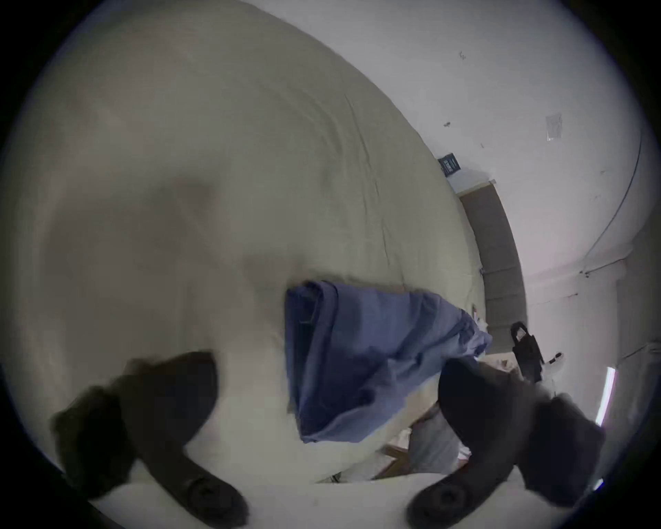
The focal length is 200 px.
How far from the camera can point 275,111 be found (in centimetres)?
16.0

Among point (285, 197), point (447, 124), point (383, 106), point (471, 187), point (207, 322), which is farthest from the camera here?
point (471, 187)

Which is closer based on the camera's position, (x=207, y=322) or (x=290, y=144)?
(x=207, y=322)

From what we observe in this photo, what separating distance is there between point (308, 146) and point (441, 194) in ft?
2.149

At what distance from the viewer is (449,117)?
72.4cm

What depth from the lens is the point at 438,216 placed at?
1.634ft

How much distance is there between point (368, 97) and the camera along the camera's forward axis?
1.336 feet

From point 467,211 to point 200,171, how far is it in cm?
148.2

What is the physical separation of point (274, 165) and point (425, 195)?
0.428 meters

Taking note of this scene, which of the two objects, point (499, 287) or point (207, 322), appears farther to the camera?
point (499, 287)

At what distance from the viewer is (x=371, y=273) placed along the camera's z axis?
0.686 feet

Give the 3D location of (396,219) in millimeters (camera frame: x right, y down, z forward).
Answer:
(98, -69, 277)

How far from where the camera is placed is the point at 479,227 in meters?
1.023

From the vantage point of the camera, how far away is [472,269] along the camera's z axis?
81.7 centimetres

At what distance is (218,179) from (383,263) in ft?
0.627

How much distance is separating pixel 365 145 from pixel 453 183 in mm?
1322

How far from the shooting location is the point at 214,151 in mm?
114

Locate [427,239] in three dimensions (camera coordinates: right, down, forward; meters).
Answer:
(0.198, -0.054, 0.368)

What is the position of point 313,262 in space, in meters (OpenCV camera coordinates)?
(-0.015, -0.002, 0.161)

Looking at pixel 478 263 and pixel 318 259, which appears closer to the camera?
pixel 318 259

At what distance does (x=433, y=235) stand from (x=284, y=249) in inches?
15.34

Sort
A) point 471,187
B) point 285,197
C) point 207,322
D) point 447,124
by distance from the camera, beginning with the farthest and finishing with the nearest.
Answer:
1. point 471,187
2. point 447,124
3. point 285,197
4. point 207,322

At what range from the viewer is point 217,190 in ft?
0.375
